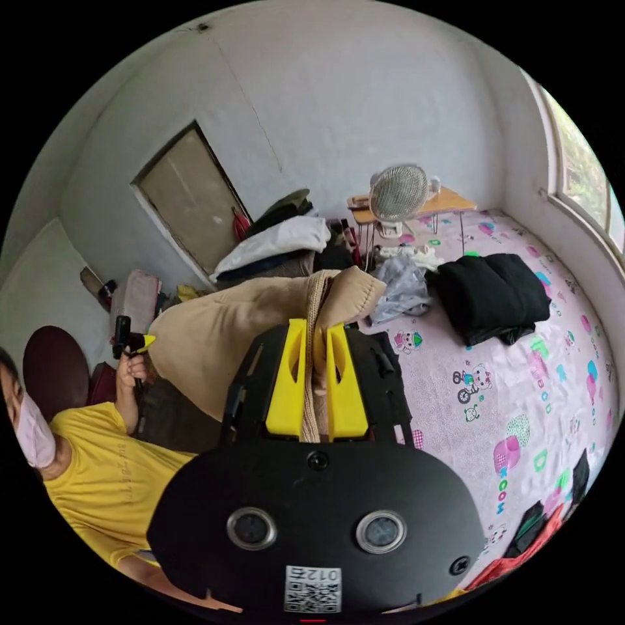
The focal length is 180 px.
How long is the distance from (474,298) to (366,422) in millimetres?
873

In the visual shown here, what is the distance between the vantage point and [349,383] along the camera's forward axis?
75 millimetres

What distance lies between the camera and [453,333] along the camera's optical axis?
726mm

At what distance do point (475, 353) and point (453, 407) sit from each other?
285 millimetres

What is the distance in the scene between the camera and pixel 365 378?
0.251ft

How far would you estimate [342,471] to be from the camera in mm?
41

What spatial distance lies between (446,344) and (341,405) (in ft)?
2.909

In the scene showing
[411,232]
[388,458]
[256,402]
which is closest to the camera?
[388,458]

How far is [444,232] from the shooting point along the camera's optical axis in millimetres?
1232

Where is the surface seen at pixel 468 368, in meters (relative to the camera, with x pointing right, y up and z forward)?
(0.682, -0.213, 0.611)

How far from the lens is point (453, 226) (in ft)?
4.102

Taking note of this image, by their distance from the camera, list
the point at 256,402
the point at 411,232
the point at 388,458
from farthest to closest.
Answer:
the point at 411,232 > the point at 256,402 > the point at 388,458

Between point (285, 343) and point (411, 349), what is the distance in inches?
32.11

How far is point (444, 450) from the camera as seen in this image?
46.6 cm

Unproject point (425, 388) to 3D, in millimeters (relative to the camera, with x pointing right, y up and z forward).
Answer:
(461, -282, 635)

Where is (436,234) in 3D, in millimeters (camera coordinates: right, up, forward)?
(1045, 723, 1239)

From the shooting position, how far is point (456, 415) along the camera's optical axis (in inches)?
20.74

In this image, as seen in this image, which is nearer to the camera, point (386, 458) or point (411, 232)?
point (386, 458)

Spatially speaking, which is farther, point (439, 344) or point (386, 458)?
point (439, 344)

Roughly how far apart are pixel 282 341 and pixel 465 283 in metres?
0.909

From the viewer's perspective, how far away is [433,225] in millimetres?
1315

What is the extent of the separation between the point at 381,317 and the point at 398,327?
3.95 inches

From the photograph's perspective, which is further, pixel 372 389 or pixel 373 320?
pixel 373 320
